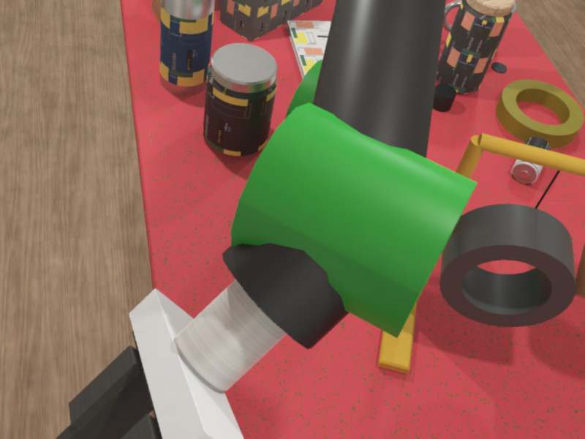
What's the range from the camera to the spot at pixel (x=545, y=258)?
The spot at pixel (x=545, y=258) sits about 23.2 inches away.

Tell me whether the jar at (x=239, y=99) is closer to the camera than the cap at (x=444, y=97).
Yes

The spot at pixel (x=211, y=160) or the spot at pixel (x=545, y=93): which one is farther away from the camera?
That's the spot at pixel (x=545, y=93).

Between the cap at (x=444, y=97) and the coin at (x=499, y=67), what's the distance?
Roughly 6.3 inches.

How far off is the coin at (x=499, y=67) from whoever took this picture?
Looks like 41.9 inches.

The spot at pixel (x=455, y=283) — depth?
The depth is 25.0 inches.

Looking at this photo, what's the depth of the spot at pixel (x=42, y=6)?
95.3 inches, roughly.

